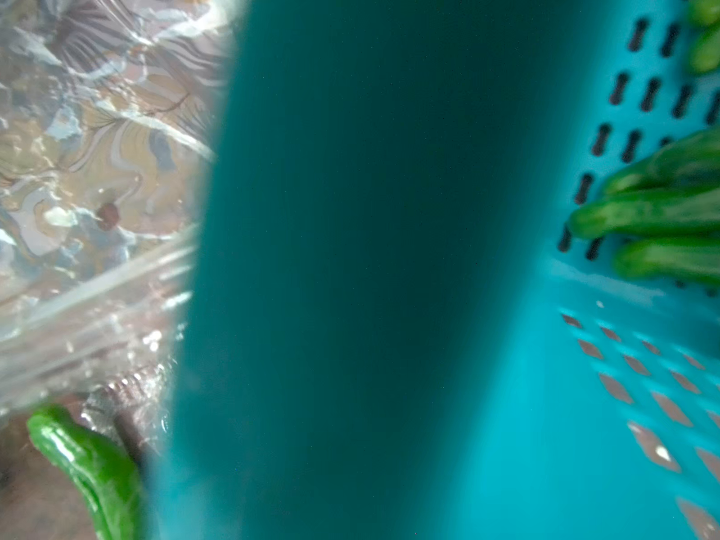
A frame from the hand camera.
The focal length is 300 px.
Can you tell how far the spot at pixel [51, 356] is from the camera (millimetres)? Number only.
132
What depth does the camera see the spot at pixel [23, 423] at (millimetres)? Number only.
137
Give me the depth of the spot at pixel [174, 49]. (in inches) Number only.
4.3
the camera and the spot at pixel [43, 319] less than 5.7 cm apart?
No.
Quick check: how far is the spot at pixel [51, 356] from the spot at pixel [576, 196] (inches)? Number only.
8.4
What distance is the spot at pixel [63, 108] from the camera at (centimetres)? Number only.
11.7
